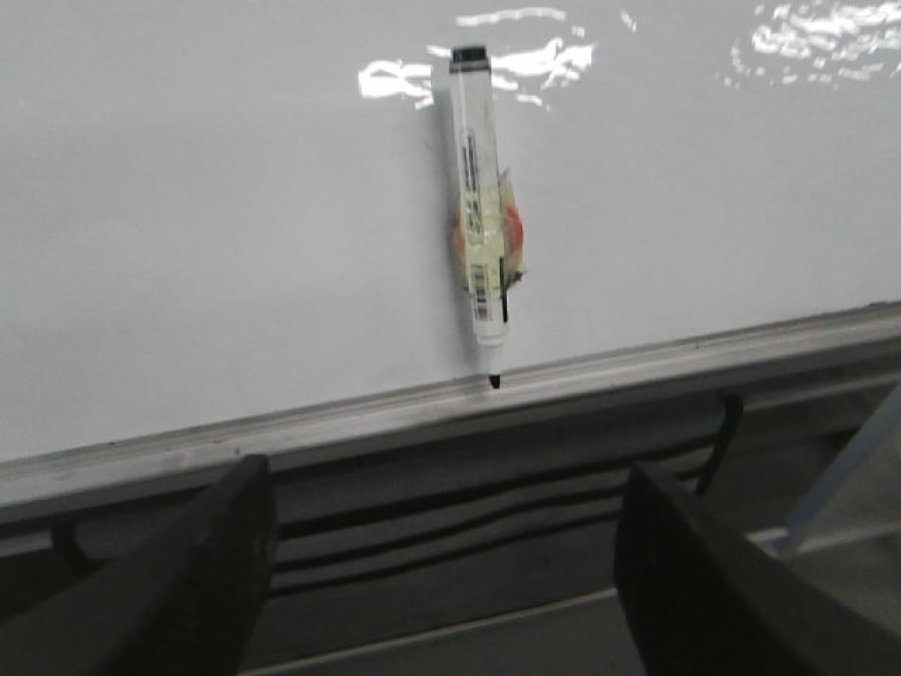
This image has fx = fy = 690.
If the jaws kept going straight ahead, would they pass within 1 in of the marker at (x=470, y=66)?
no

gripper pushed 3.6 in where it points... still short of the marker?
yes

